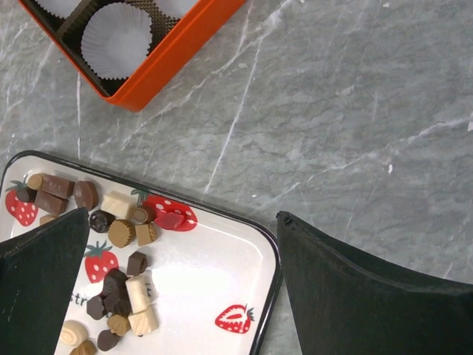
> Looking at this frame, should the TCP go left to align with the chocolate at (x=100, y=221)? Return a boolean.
True
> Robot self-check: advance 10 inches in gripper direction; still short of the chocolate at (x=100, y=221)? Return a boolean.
False
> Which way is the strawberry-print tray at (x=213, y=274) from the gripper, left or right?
Right
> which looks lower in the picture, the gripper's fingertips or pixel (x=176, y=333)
Pixel (x=176, y=333)
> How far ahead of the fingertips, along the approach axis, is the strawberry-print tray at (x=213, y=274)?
About 6.0 centimetres
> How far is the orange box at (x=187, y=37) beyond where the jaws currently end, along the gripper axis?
About 22.3 centimetres
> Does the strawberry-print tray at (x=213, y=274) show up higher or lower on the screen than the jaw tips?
Lower
